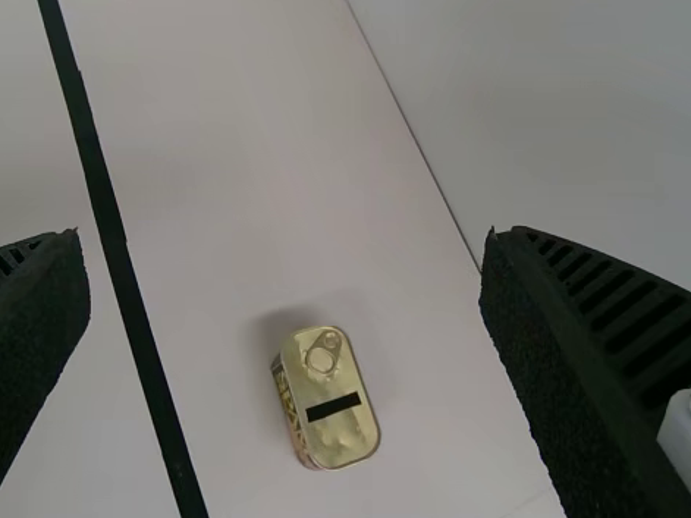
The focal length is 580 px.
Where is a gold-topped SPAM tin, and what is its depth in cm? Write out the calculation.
Position in the image: (323, 398)
Opposite edges: (300, 330), (345, 465)
Size in pixels = sqrt((345 - 300)**2 + (465 - 330)**2) = 142 px
Real size ~ 10.0 cm
Depth = focal length * real size / size in pixels = 580 * 10.0 / 142 = 40.8 cm
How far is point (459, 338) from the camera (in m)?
0.52
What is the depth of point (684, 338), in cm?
7.7
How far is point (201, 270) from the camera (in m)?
0.48
